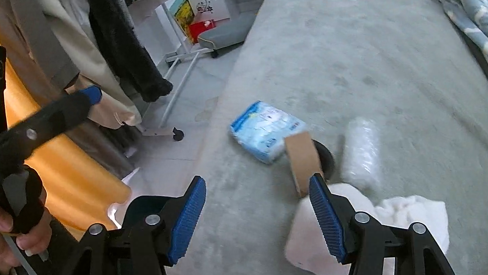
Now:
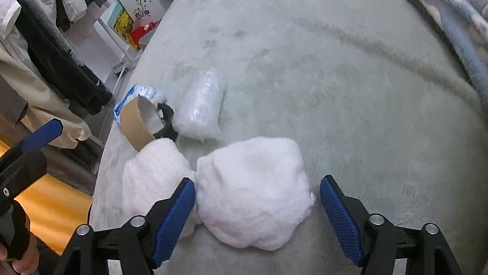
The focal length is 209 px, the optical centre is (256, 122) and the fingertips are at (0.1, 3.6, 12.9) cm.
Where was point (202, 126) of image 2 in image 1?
[377, 180]
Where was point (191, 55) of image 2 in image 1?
[319, 86]
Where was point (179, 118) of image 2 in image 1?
[355, 167]
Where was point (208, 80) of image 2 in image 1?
[372, 132]
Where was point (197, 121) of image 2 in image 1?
[373, 175]
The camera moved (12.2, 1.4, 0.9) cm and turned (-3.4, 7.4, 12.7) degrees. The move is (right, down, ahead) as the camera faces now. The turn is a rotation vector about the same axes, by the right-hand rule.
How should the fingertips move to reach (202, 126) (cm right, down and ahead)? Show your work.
Match in image 1: (377, 180)
Lens distortion: too large to triangulate
Depth by eye ≈ 15.0 cm
Right of the camera ≈ -4.0 cm
Down from the camera ≈ 0.2 cm
From the fingertips = (right, down, depth) - fingertips = (-4.0, 0.2, 15.0) - (0.1, 3.6, 12.9) = (-4.1, -3.4, 2.1) cm
Would the fingertips close on that exact spot? no
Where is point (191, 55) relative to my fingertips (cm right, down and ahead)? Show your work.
Match in image 1: (319, 86)
Lens distortion: too large to triangulate
Depth by eye ≈ 25.2 cm
Right of the camera ≈ -8.6 cm
Down from the camera ≈ -8.7 cm
From the fingertips = (right, down, depth) - fingertips = (-8.6, -8.7, 25.2) - (0.1, 3.6, 12.9) = (-8.7, -12.3, 12.3) cm
Would the fingertips close on that exact spot? no
